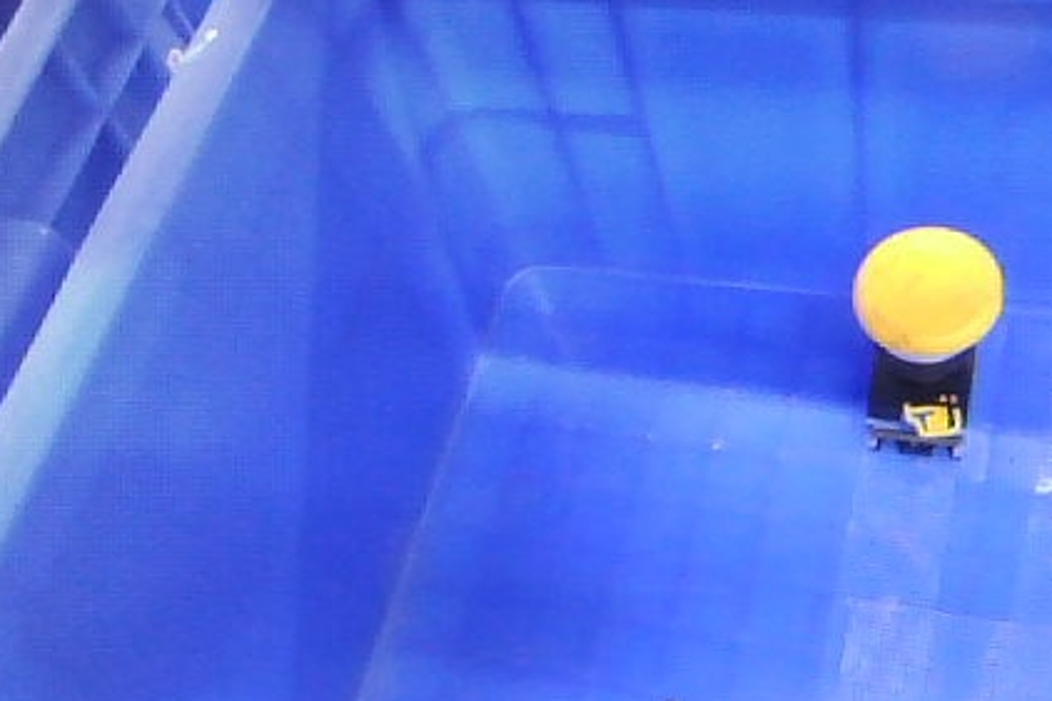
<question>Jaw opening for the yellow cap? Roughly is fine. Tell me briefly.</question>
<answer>Around 4 centimeters across.</answer>
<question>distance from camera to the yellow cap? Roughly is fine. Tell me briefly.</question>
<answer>Approximately 32 centimeters.</answer>
